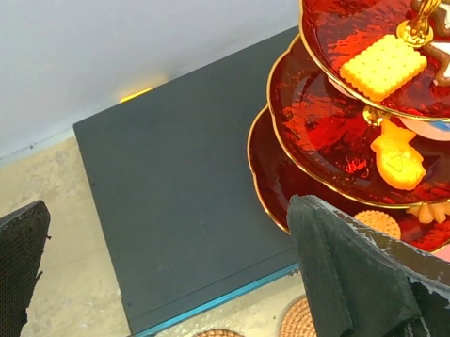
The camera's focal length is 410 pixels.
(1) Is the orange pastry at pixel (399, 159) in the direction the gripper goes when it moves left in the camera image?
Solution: No.
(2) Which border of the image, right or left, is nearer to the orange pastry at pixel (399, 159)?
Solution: Right.
